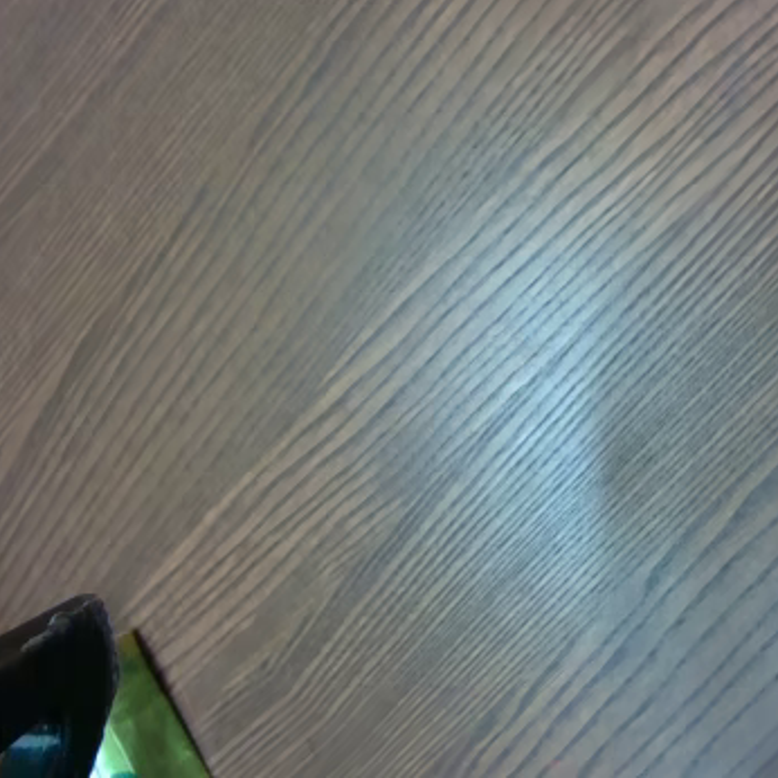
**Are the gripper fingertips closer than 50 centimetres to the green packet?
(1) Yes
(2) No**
(1) Yes

